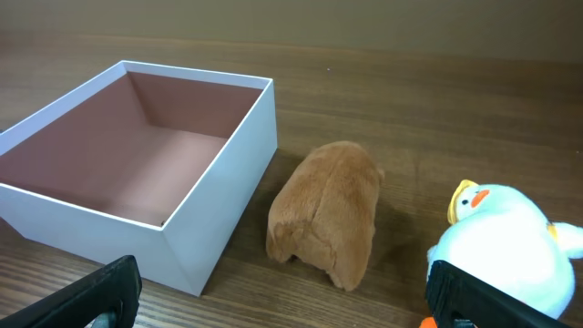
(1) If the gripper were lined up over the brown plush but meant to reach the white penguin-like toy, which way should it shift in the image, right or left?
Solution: right
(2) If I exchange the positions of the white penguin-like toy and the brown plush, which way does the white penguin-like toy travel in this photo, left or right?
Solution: left
